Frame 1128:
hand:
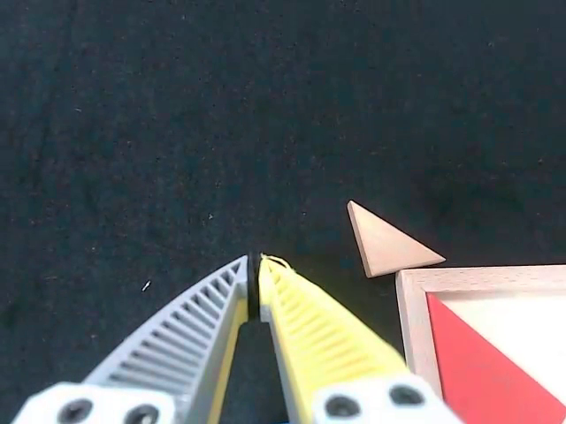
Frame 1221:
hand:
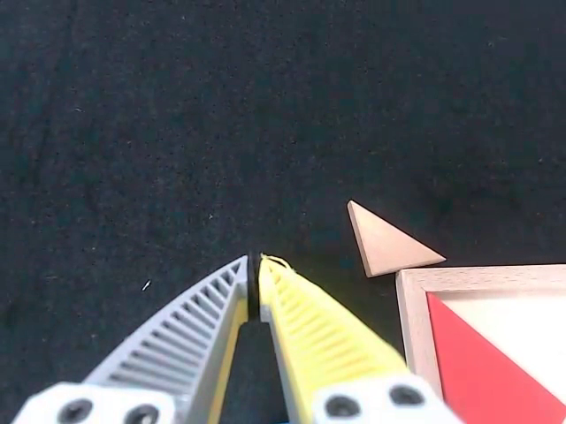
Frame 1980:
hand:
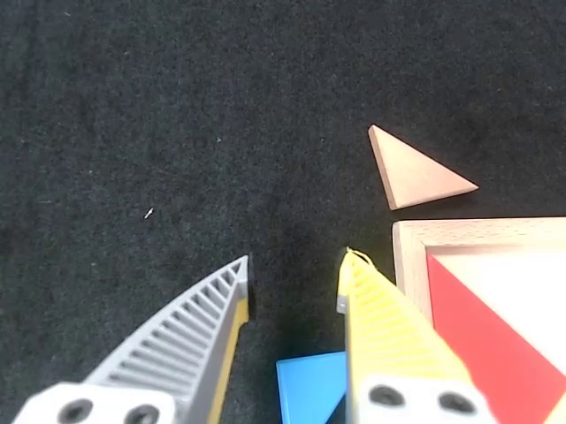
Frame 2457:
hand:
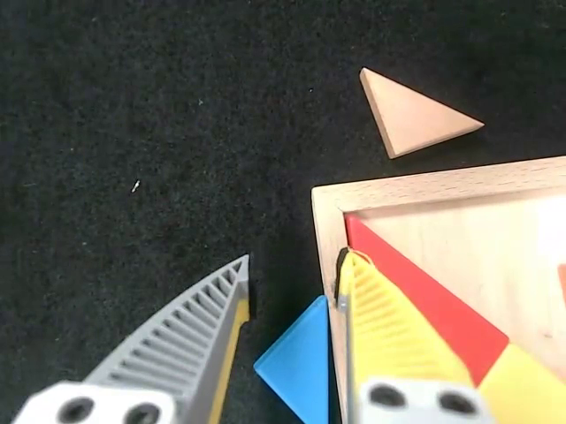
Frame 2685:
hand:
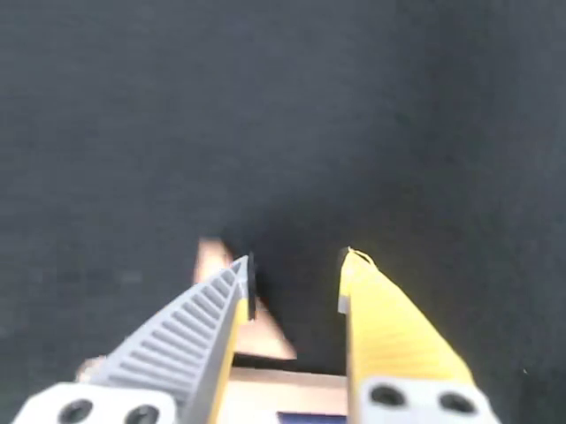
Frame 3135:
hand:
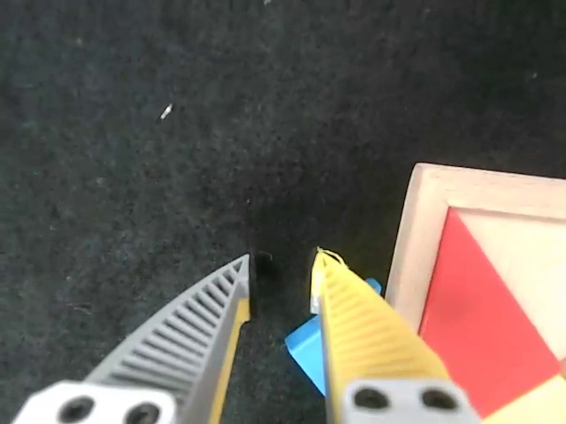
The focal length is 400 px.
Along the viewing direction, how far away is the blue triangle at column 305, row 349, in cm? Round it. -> 12 cm
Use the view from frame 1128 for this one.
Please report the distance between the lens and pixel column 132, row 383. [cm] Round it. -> 8 cm
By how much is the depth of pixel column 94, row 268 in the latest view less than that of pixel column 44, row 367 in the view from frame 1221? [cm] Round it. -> 3 cm
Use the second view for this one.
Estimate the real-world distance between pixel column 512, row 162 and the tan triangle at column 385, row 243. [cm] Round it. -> 8 cm
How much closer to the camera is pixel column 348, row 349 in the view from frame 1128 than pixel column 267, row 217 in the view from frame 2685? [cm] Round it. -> 4 cm
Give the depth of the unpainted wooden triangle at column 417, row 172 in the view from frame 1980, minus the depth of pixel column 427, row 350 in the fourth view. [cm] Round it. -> 7 cm
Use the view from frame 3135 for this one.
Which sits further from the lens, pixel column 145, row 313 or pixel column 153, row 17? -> pixel column 145, row 313
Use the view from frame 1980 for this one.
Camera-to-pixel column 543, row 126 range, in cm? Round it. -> 17 cm
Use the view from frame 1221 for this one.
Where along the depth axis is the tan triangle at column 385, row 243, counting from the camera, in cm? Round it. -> 17 cm
